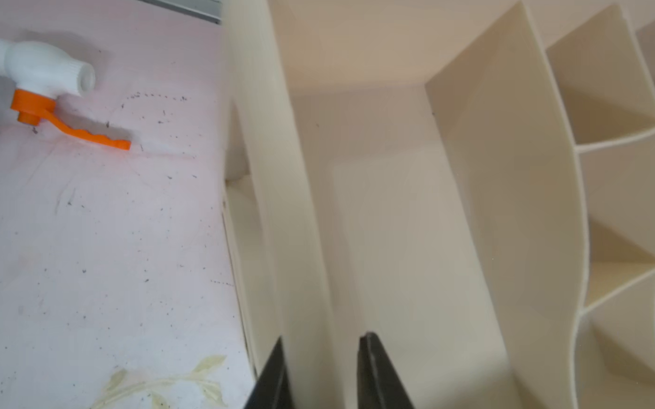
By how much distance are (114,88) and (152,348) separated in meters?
0.23

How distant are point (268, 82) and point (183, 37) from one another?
13.09 inches

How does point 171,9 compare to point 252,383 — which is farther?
point 171,9

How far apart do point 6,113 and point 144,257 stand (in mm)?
171

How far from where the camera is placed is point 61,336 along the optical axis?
10.82 inches

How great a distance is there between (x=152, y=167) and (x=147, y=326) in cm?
13.8

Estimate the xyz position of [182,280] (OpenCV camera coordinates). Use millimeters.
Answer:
(-138, 66, 309)

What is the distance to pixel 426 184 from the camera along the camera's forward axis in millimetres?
175

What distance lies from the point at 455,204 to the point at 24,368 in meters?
0.35

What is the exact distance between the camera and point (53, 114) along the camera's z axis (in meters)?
0.28

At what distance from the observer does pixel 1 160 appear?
274 millimetres

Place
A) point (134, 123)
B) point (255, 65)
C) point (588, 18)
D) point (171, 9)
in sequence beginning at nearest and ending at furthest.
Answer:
point (255, 65) < point (588, 18) < point (134, 123) < point (171, 9)

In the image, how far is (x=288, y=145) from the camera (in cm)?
7.5

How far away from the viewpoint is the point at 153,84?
0.32 meters

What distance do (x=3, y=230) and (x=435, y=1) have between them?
1.187ft

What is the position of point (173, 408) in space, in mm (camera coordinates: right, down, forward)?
(-135, 165, 294)

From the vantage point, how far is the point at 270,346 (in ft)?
0.61

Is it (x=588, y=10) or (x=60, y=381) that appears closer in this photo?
(x=588, y=10)

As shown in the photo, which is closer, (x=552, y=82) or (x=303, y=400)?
(x=303, y=400)

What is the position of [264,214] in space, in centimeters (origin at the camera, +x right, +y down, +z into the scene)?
(-1.5, 0.2, 7.6)

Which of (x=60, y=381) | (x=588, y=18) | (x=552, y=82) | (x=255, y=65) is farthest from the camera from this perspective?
(x=60, y=381)

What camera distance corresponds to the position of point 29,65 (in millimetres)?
257

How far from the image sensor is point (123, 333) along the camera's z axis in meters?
0.29
